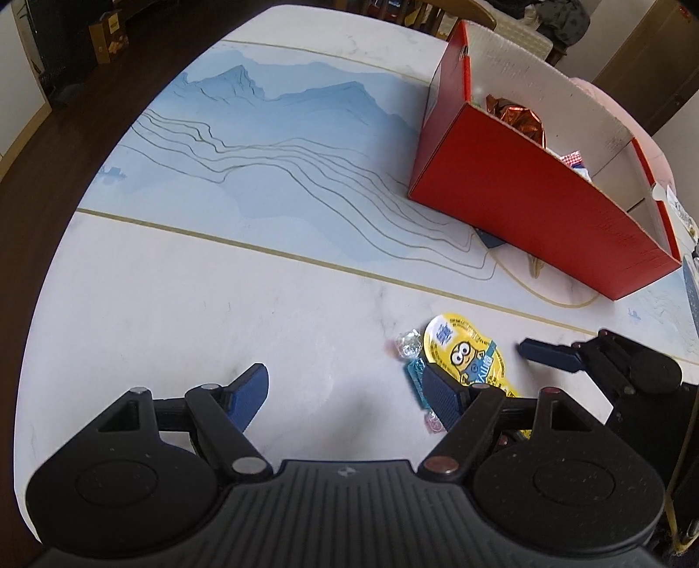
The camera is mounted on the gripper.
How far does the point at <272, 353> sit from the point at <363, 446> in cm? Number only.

8.3

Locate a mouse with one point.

no mouse visible

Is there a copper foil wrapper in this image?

yes

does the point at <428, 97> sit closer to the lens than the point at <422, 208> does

no

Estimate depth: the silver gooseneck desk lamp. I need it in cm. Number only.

no silver gooseneck desk lamp in view

